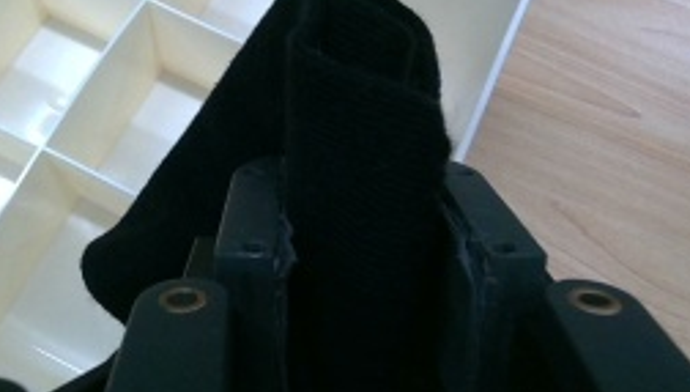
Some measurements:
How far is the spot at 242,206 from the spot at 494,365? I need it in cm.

Around 4.0 centimeters.

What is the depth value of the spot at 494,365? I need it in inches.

Around 3.0 inches.

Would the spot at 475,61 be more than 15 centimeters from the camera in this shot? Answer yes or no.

Yes.

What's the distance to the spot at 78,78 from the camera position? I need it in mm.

Around 236 millimeters.

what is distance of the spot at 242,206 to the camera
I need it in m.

Around 0.085 meters.

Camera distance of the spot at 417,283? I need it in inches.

Around 3.3 inches.

